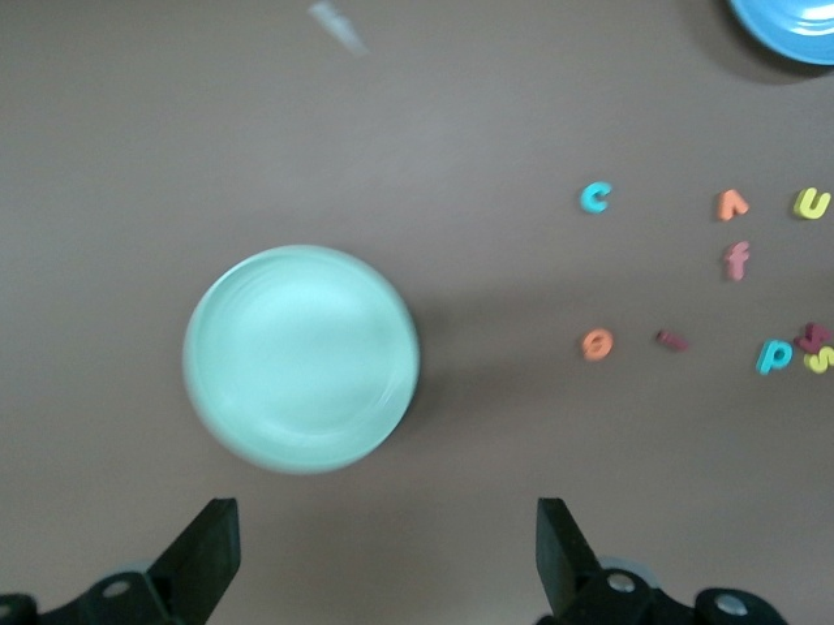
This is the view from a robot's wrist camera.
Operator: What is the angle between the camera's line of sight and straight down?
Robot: around 9°
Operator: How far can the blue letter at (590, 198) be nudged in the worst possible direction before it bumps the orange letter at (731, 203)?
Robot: around 9.8 cm
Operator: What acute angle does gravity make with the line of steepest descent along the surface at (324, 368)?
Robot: around 89°
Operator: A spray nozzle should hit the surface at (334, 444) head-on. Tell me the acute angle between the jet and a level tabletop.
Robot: around 59°
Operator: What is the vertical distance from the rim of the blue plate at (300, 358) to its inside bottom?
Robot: around 1.9 cm
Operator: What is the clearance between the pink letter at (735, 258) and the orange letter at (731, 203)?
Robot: around 2.3 cm
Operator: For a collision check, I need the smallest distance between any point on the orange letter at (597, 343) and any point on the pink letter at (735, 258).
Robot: around 11.6 cm
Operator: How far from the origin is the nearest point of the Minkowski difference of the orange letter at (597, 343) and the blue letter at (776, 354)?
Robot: around 13.8 cm
